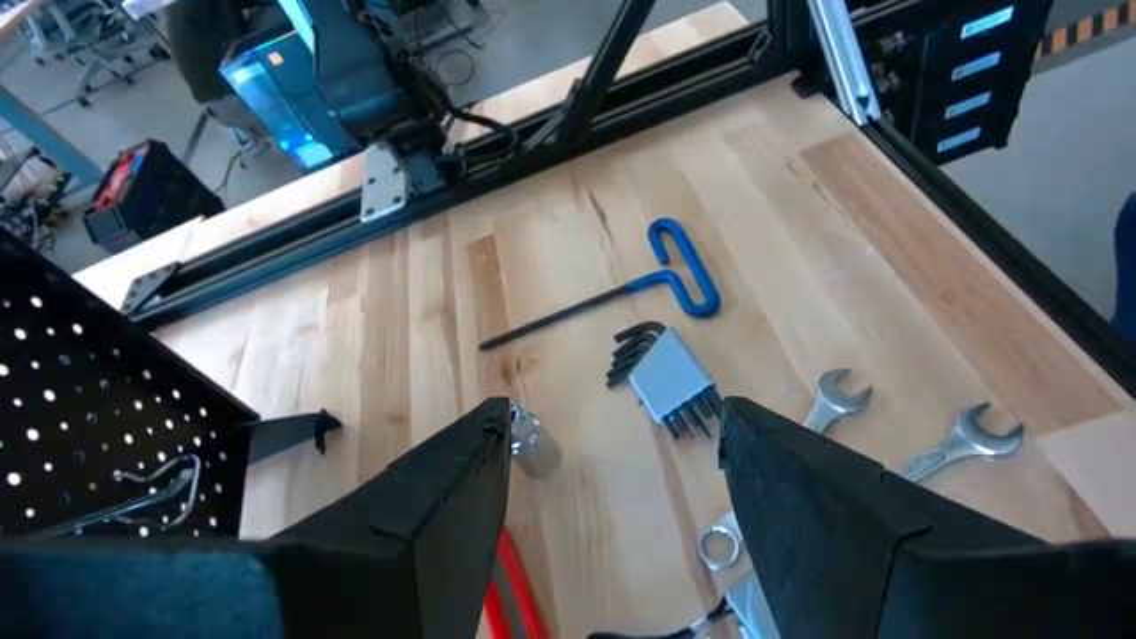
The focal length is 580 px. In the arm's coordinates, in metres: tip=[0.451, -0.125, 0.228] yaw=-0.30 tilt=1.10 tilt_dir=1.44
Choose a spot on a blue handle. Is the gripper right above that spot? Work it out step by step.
Blue handle: pixel (707, 284)
Spot straight below the gripper: below the image
Offset right in the image ≈ 0.017 m
Offset up in the image ≈ 0.235 m
Image right, in the arm's axes = (cos(yaw), sin(yaw)) = (cos(-0.30), sin(-0.30)) = (0.955, -0.296)
Image up, in the arm's axes = (-sin(yaw), cos(yaw)) = (0.296, 0.955)
Move = offset right × image right + offset up × image up = 0.017 × (0.955, -0.296) + 0.235 × (0.296, 0.955) = (0.086, 0.219) m
New position = tip + move = (0.451, -0.125) + (0.086, 0.219) = (0.537, 0.094) m
Length of the move = √(0.086² + 0.219²) = 0.235 m
Lined up (within 0.02 m)? 0.235 ≥ 0.02, so no
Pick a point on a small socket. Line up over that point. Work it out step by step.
Small socket: pixel (529, 446)
Spot straight below the gripper: below the image
Offset right in the image ≈ -0.105 m
Offset up in the image ≈ 0.118 m
Image right, in the arm's axes = (cos(yaw), sin(yaw)) = (cos(-0.30), sin(-0.30)) = (0.955, -0.296)
Image up, in the arm's axes = (-sin(yaw), cos(yaw)) = (0.296, 0.955)
Move = offset right × image right + offset up × image up = -0.105 × (0.955, -0.296) + 0.118 × (0.296, 0.955) = (-0.065, 0.144) m
New position = tip + move = (0.451, -0.125) + (-0.065, 0.144) = (0.386, 0.019) m
Length of the move = √((-0.065)² + 0.144²) = 0.158 m
Lined up before moving (within 0.02 m)? 0.158 ≥ 0.02, so no
